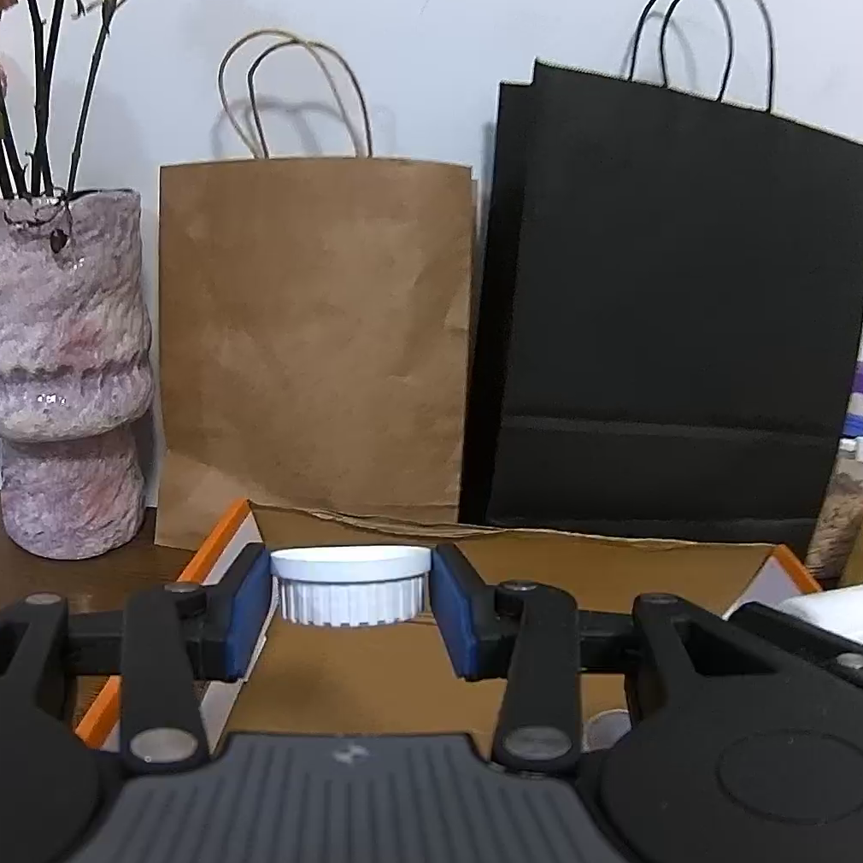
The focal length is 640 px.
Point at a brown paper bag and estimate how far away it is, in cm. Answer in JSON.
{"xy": [315, 343], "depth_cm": 39.3}
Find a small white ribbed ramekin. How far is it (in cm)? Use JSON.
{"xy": [352, 584], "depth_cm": 13.1}
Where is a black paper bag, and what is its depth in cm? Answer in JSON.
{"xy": [671, 310], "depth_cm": 33.4}
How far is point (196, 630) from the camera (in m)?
0.098
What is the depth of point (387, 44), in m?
0.395
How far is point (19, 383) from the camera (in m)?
0.345
